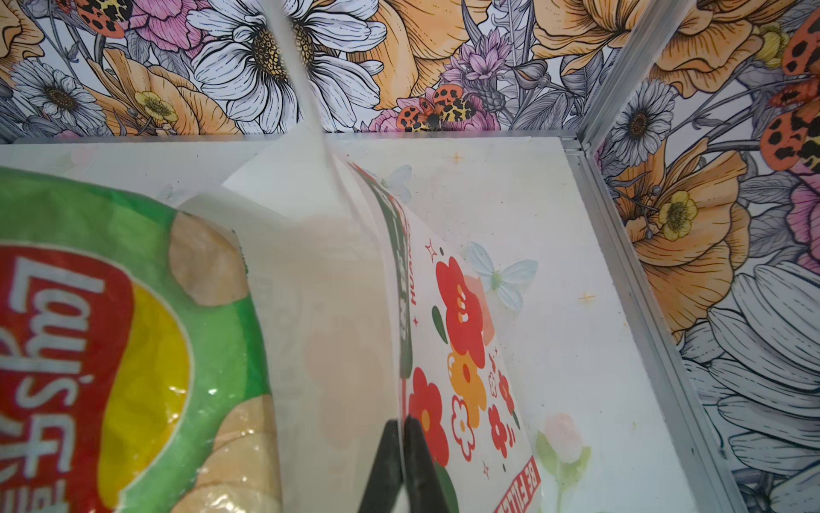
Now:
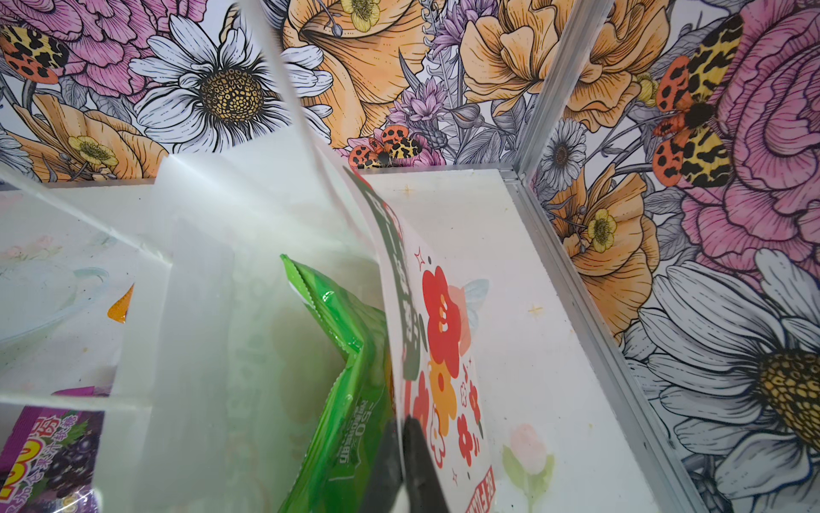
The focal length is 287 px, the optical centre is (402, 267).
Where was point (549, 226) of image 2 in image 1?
[611, 206]
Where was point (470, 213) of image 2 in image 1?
[522, 187]
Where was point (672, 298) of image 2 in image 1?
[755, 301]
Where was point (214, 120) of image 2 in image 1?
[265, 76]
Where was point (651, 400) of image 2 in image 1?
[706, 406]
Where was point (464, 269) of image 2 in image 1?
[511, 248]
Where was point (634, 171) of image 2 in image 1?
[734, 148]
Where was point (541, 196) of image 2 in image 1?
[606, 170]
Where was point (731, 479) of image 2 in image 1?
[791, 500]
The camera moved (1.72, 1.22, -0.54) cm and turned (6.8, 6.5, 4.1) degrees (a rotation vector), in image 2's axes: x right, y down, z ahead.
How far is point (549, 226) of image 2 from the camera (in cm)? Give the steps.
In image 1: (611, 206)
Lens distortion: small
With the camera's turn undone = (611, 206) rotated by (-6.8, -6.5, -4.1) degrees = (558, 232)
Shift in x = 558 - 549 = 9 px, too small to triangulate
Estimated depth ≈ 57.9 cm
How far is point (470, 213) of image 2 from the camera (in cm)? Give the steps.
In image 1: (522, 187)
Lens distortion: small
With the camera's turn undone = (522, 187) rotated by (-6.8, -6.5, -4.1) degrees = (478, 218)
Shift in x = 478 - 470 = 8 px, too small to triangulate
Estimated depth ≈ 54.7 cm
